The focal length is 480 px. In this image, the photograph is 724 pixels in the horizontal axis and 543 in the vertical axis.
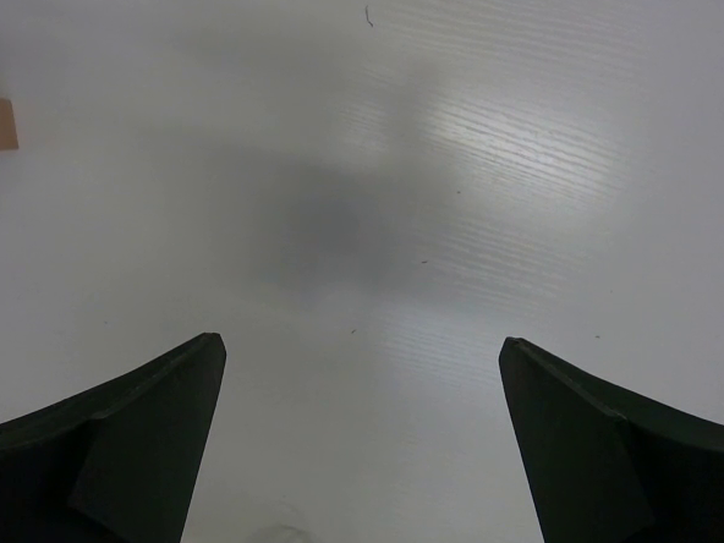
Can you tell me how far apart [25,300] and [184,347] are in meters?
0.287

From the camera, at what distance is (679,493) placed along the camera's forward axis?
0.210ft

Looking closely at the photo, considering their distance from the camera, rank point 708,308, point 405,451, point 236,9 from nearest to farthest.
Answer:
1. point 236,9
2. point 708,308
3. point 405,451

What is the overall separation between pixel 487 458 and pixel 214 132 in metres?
0.290

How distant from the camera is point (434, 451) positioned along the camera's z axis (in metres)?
0.350

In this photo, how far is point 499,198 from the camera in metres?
0.290

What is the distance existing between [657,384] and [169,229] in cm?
34.1

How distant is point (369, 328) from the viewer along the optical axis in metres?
0.324

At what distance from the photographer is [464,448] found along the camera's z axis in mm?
346

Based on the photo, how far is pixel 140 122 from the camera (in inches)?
11.64

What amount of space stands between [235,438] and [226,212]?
0.566ft

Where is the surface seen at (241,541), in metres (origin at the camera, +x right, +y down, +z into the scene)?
(-0.100, 0.223, 0.392)

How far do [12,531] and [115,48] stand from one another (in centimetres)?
29.4

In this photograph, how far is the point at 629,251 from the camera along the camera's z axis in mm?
293

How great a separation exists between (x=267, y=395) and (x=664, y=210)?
287 mm

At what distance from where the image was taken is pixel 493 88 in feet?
0.892

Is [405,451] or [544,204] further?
[405,451]

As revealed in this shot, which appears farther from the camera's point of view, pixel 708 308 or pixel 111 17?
pixel 708 308

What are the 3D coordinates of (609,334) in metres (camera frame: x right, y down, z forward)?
(0.162, 0.041, 0.310)

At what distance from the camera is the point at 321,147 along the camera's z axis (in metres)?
0.291

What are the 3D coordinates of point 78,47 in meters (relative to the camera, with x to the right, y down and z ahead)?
(-0.168, -0.133, 0.285)

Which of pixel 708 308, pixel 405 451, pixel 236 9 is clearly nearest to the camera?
pixel 236 9

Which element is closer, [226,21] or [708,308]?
[226,21]
